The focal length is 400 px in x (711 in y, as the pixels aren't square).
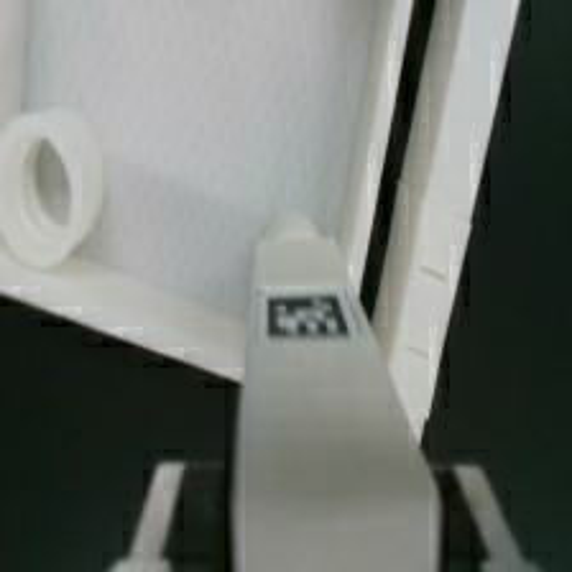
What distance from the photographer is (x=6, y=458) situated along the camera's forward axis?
20.0 cm

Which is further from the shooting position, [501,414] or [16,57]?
[501,414]

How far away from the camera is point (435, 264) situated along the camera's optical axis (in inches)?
6.61

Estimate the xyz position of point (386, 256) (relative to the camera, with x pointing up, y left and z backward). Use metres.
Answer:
(0.007, -0.046, -0.191)

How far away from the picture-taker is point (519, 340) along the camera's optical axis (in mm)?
208

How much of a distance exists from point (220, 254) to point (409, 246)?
0.279 feet

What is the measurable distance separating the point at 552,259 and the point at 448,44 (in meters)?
0.091

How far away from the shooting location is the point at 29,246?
15.8 centimetres

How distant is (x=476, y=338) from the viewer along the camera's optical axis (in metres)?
0.206

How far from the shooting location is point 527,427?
0.216m

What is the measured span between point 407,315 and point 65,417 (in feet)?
0.543

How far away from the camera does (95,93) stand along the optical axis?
0.173 m

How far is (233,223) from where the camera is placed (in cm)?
18.7

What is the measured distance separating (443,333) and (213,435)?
4.51 inches

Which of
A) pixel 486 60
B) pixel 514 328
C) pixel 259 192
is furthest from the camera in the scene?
pixel 514 328

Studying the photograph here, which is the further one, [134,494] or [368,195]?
[134,494]

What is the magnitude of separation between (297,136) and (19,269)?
0.116 m

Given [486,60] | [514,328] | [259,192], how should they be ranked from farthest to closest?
1. [514,328]
2. [259,192]
3. [486,60]

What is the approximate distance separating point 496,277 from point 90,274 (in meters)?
0.191

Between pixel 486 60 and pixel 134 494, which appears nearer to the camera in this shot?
pixel 486 60

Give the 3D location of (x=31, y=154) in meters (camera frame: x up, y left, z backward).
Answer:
(0.029, 0.106, -0.166)

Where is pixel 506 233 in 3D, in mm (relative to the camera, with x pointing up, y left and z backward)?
(13, -106, -198)

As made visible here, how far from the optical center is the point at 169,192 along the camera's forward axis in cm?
18.2
